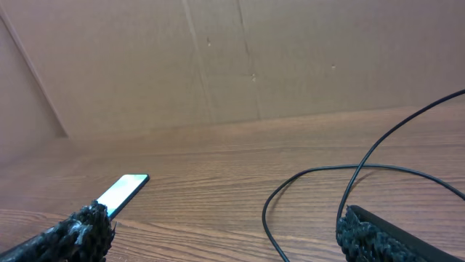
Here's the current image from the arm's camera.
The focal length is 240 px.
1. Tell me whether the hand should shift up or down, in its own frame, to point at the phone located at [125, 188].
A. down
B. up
A
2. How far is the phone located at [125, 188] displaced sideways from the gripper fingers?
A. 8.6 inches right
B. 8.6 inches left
B
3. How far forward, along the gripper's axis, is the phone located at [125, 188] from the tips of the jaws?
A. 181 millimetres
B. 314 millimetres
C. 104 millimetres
B
